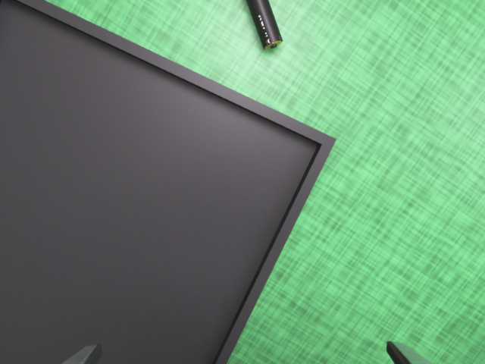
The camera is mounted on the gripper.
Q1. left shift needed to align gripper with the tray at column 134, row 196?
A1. Yes.

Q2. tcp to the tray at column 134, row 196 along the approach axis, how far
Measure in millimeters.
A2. 126 mm.

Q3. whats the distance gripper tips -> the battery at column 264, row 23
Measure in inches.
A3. 7.6 in.

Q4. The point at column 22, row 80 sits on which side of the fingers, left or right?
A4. Left.

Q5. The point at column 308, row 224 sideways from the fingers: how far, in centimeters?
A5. Right 5.0 cm.

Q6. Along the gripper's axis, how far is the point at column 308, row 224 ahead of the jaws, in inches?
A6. 5.1 in.

